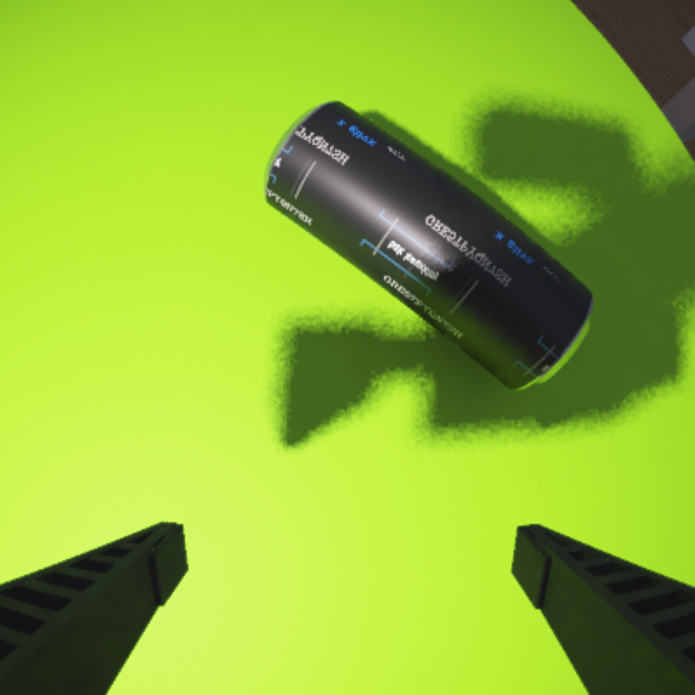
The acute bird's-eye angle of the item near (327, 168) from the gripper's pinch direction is 37°.
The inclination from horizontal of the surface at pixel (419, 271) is 52°.
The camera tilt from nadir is 12°.
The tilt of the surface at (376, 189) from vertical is 69°.
